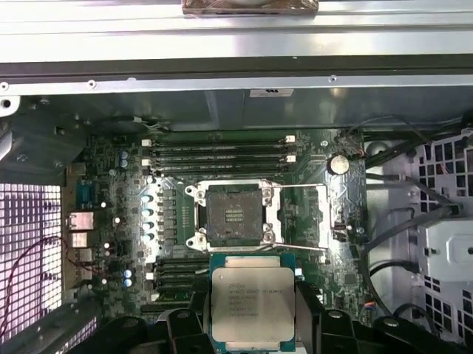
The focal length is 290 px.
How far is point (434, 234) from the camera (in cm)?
23.3
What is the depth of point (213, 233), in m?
0.310
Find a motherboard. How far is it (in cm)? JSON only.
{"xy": [174, 199], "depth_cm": 31.3}
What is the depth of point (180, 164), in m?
0.314
